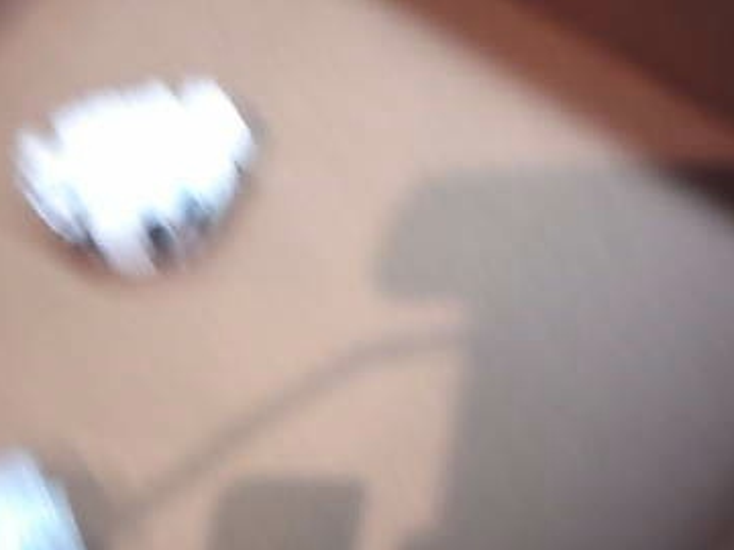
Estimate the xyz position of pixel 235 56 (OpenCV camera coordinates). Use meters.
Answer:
(-0.029, -0.048, 0.207)

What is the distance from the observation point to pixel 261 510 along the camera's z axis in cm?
19.0

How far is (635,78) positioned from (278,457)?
0.353 ft

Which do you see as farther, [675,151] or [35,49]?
[35,49]

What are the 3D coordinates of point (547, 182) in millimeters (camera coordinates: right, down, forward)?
(37, -19, 196)

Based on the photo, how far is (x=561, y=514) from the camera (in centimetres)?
18.2

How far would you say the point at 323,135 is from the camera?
0.202m

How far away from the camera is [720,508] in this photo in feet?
0.587

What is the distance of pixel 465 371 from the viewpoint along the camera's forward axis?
19.1 centimetres

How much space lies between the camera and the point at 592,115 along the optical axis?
19.7 cm

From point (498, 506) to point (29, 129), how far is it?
0.435 ft

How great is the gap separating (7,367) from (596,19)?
0.143 metres

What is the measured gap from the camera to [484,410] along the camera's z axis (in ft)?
0.619

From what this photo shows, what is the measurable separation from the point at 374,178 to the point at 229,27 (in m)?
0.048

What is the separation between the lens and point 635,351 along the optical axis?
0.188 metres

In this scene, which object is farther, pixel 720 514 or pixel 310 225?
pixel 310 225

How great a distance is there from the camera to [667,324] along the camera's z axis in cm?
18.8

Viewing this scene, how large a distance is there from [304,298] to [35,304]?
6.0 centimetres

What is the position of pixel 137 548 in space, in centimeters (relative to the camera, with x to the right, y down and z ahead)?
(-4.8, 5.8, 19.0)

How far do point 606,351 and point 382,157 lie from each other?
0.062 meters
